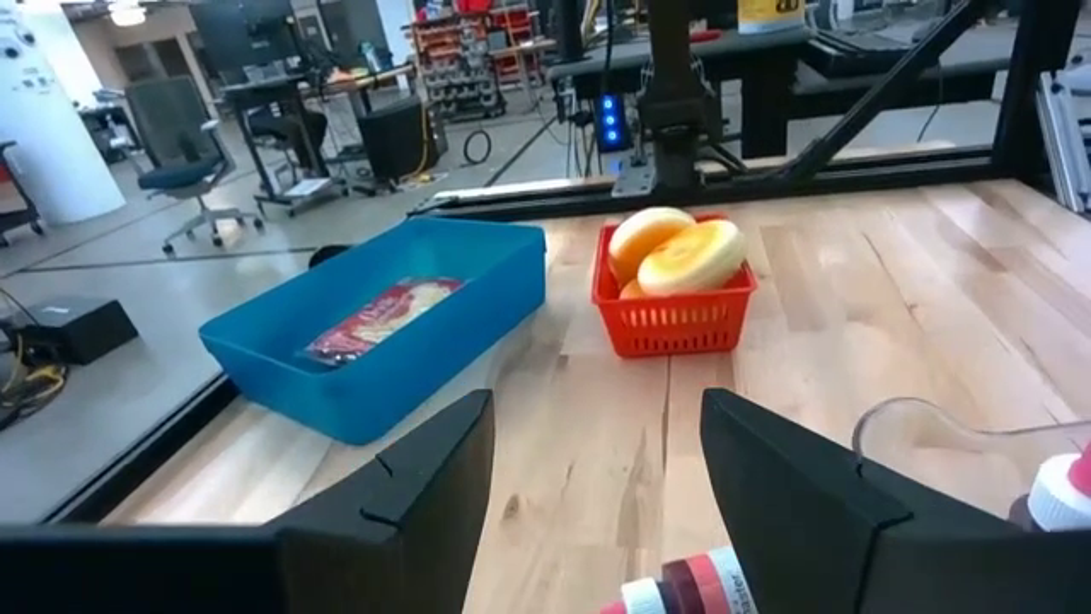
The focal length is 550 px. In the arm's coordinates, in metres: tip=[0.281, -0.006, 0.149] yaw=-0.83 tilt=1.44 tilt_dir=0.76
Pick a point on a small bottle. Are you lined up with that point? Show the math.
Small bottle: pixel (1050, 510)
Spot straight below the gripper: below the image
Offset right in the image ≈ 0.120 m
Offset up in the image ≈ 0.022 m
Image right, in the arm's axes = (cos(yaw), sin(yaw)) = (cos(-0.83), sin(-0.83)) = (0.675, -0.738)
Image up, in the arm's axes = (-sin(yaw), cos(yaw)) = (0.738, 0.675)
Move = offset right × image right + offset up × image up = 0.120 × (0.675, -0.738) + 0.022 × (0.738, 0.675) = (0.097, -0.074) m
New position = tip + move = (0.281, -0.006) + (0.097, -0.074) = (0.378, -0.080) m
Length of the move = √(0.097² + (-0.074)²) = 0.122 m
Lined up (within 0.02 m)? 0.122 ≥ 0.02, so no
